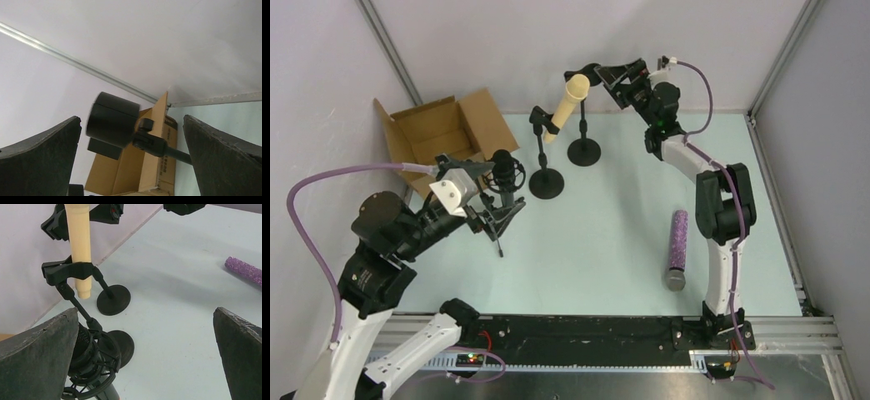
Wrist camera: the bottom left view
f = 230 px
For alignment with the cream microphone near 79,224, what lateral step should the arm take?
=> 4.2 in left.
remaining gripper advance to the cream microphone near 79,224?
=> Around 8.7 in.
